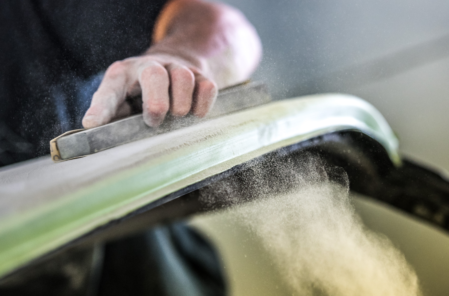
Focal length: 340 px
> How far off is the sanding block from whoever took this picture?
272 mm
